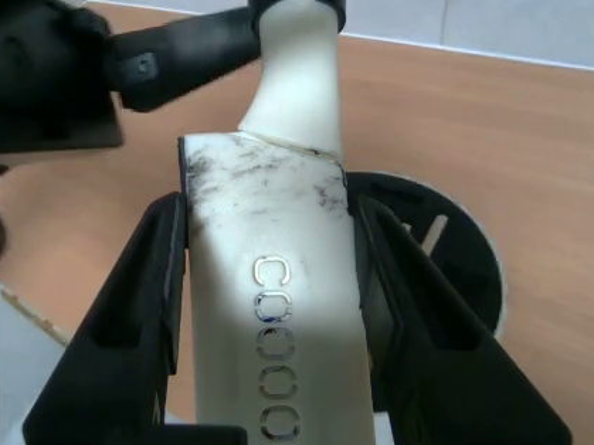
How far is the surface at (572, 349) from me, looking through this camera, in cm? No need to be exact.
Answer:
I'd estimate 41 centimetres.
Distance from camera: which is greater, the surface at (80, 243) or the surface at (383, 17)?
Answer:
That's the surface at (383, 17).
distance from the surface at (47, 196) to the surface at (318, 65), in cm? No need to be exact.
Answer:
About 60 centimetres.
Please give distance of the surface at (553, 363) from the surface at (80, 243). (Unit: cm) No need to be exact.
Answer:
Roughly 50 centimetres.
Which is the far one, the surface at (553, 363) or the surface at (557, 74)?
Answer:
The surface at (557, 74) is further.
Is the surface at (47, 196) farther from the camera than the surface at (318, 65)?
Answer:
Yes
How far is the surface at (383, 17) located from the surface at (572, 349), in cm? No need to be exact.
Answer:
Around 47 centimetres.
